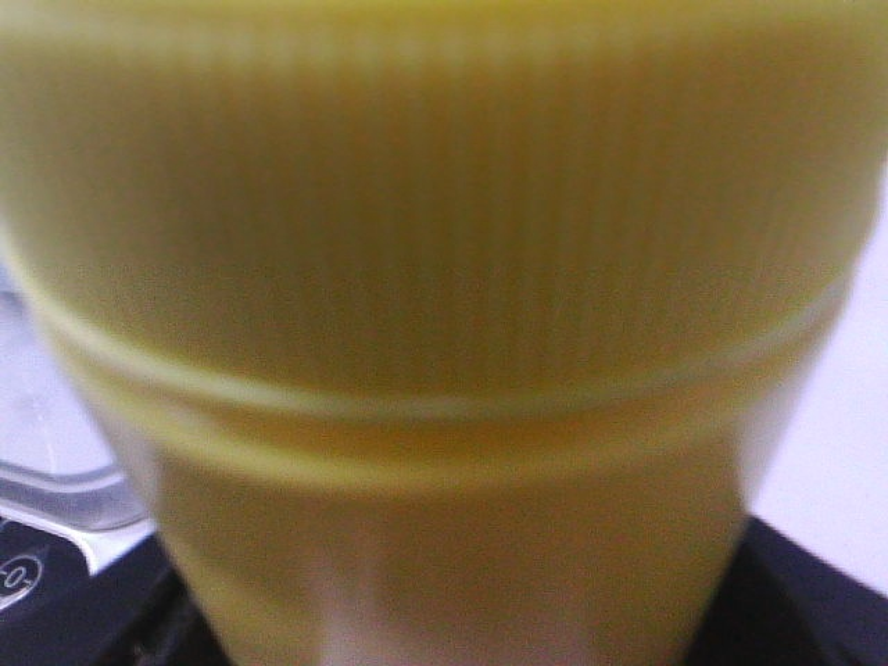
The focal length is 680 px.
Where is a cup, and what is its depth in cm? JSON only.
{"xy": [436, 304], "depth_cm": 15.4}
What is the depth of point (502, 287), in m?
0.153
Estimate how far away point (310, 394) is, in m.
0.160
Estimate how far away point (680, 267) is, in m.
0.165
